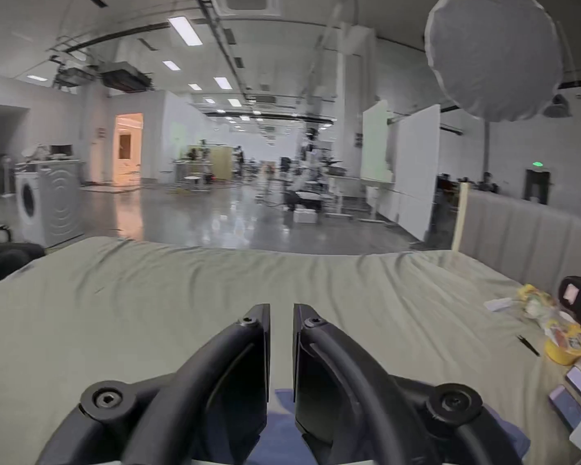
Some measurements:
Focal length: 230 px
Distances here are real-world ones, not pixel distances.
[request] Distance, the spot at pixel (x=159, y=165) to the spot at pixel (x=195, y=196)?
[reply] 2.13 m
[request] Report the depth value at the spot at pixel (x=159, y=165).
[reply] 5.93 m
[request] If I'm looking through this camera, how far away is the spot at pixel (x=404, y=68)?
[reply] 5.69 m
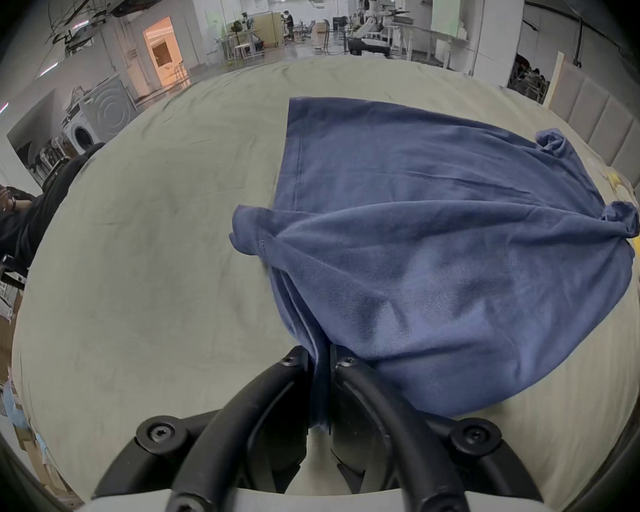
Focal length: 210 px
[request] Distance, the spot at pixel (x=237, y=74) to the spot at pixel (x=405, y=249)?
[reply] 0.80 m
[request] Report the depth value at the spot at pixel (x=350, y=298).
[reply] 0.12 m
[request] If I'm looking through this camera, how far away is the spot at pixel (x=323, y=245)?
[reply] 0.13 m
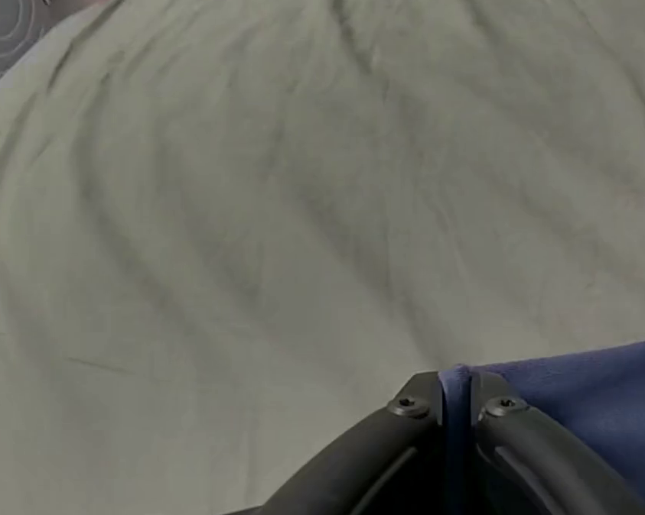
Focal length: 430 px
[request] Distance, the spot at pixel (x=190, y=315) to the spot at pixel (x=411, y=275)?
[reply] 0.10 m
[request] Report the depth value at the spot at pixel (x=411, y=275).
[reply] 0.16 m
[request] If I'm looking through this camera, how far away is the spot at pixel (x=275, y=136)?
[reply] 0.24 m
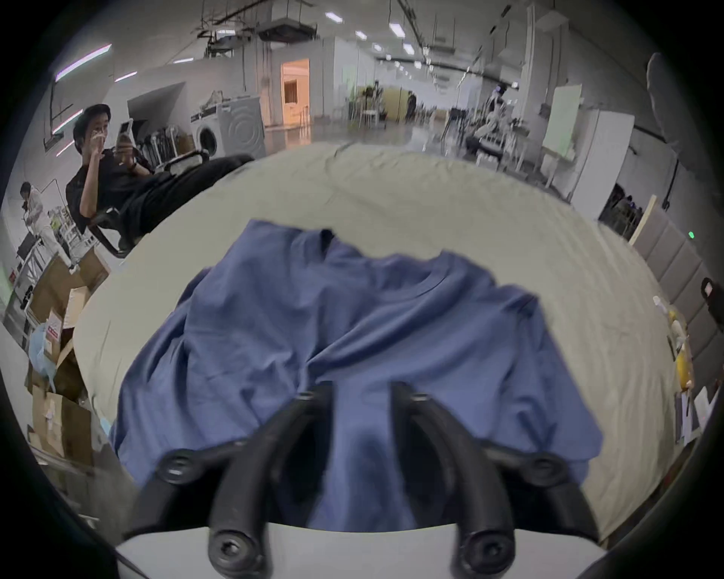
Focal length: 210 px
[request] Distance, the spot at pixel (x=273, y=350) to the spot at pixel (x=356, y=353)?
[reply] 0.07 m
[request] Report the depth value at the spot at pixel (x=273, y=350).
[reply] 0.18 m
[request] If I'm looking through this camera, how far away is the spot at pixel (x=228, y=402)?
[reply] 0.14 m
